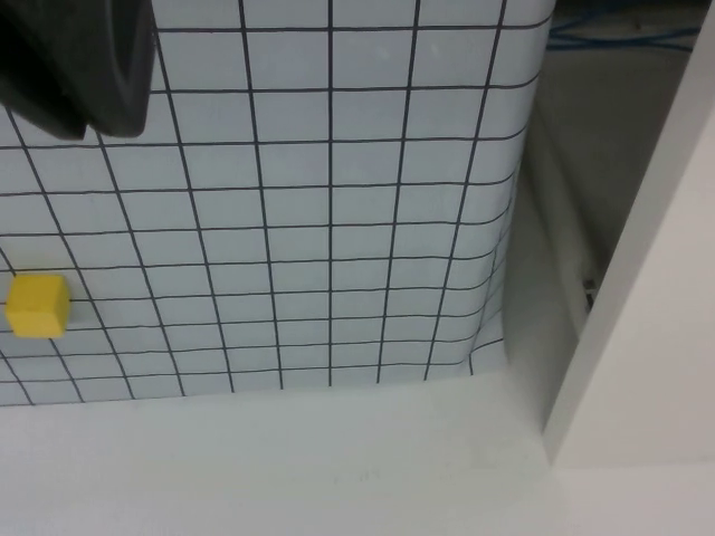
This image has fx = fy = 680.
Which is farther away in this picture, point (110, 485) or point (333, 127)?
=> Point (110, 485)
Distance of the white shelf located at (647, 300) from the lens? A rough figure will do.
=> Approx. 49 cm
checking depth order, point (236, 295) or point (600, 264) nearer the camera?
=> Point (236, 295)
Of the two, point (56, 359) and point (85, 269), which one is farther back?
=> Point (56, 359)
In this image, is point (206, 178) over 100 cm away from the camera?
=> No
